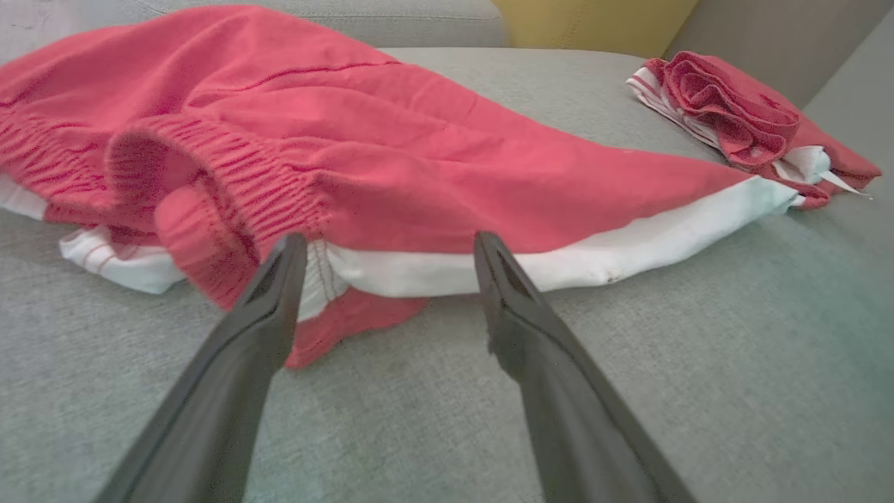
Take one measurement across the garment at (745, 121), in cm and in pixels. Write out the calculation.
Real size ≈ 16.2 cm
Endpoints: (653, 58), (844, 189)
Size in pixels = √((844 − 653)² + (189 − 58)²) = 232 px
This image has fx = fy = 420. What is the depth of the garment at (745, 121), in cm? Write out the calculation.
Depth = focal length × real size ÷ size in pixels = 420 × 16.2 ÷ 232 = 29.3 cm
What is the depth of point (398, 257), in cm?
13.0
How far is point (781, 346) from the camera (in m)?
0.182
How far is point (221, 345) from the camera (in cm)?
7.1
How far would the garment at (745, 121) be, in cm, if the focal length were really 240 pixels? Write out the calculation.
Depth = focal length × real size ÷ size in pixels = 240 × 16.2 ÷ 232 = 16.8 cm
